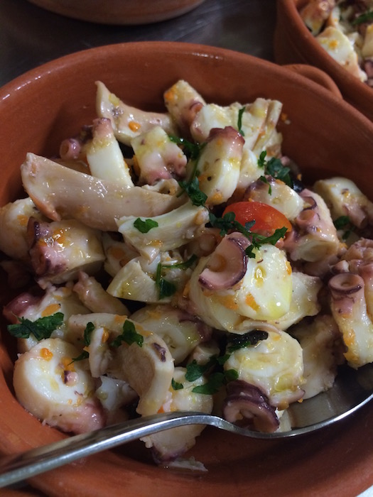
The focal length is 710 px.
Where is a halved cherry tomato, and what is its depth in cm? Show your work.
Position in the image: (259, 216)
Edges: (226, 206), (291, 227)
Size in pixels = sqrt((291 - 226)^2 + (227 - 206)^2) = 68 px
Physical size ≈ 2.4 cm
Depth = focal length * physical size / size in pixels = 710 * 2.4 / 68 = 25.1 cm
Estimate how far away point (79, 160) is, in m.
0.264
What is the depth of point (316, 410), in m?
0.243
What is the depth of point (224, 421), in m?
0.230
